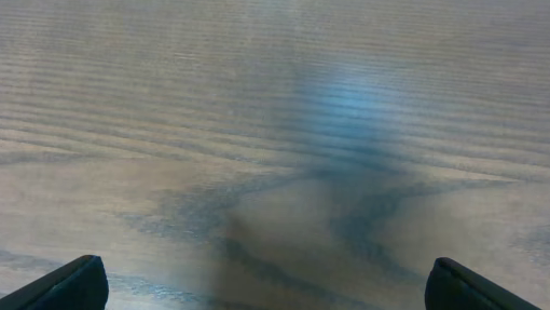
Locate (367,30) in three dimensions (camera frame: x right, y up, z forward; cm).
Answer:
(6.7, 9.0, 25.4)

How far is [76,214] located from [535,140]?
28.1 cm

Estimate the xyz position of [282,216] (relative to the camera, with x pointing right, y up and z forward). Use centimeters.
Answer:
(0.4, -3.5, 19.9)

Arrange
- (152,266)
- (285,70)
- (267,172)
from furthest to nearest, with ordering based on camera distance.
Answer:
(285,70), (267,172), (152,266)

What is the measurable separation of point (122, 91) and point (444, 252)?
0.22m

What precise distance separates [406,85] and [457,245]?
10.5 cm

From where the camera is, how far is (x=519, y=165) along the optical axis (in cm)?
21.4

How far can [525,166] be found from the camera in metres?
0.21

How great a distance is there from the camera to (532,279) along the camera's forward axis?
7.42 inches

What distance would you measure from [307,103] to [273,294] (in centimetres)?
11.8

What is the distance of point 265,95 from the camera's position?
231 mm

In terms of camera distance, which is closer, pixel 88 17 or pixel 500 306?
pixel 500 306

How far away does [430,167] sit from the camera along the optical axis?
0.698ft

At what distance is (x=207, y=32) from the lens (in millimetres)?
251

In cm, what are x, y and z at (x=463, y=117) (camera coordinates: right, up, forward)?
(12.0, 2.4, 22.7)

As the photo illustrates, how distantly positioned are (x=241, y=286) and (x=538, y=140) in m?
0.20

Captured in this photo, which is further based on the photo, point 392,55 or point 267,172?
point 392,55

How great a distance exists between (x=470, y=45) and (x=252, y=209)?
192mm

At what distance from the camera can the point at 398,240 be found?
0.20m

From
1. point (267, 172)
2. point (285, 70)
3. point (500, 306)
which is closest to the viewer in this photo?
point (500, 306)

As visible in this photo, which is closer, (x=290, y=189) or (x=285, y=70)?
(x=290, y=189)

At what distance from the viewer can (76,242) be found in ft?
0.63

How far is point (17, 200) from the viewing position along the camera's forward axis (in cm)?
20.0
